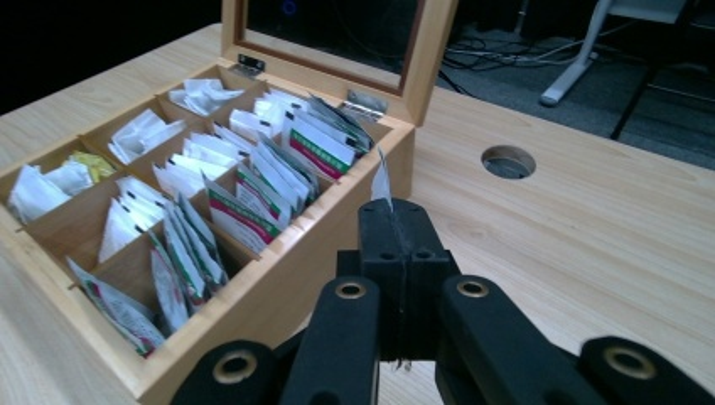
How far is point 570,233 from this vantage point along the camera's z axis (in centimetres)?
28.6

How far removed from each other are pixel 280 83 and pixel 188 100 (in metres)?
0.083

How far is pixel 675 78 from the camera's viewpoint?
5.124 ft

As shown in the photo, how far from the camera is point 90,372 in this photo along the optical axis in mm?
235

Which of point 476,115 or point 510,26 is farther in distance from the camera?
point 510,26

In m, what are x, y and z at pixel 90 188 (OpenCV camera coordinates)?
(-0.179, -0.009, 0.244)

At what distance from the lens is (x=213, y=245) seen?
188 mm

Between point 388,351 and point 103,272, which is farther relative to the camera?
point 103,272

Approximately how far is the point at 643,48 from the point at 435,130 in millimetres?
1883

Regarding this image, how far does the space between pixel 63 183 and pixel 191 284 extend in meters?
0.169

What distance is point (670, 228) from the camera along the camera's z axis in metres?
0.284

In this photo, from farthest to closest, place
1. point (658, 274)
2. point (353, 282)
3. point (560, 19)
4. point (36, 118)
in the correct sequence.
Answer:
point (560, 19)
point (36, 118)
point (658, 274)
point (353, 282)

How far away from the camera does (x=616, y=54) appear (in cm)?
170.4

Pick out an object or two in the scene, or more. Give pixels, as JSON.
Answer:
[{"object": "packet", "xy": [381, 181]}]

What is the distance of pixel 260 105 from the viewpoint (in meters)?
0.320

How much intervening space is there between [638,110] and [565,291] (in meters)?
1.571

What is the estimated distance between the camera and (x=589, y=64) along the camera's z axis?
1.628 meters

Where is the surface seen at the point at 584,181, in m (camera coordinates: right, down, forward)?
(0.202, -0.018, 0.324)
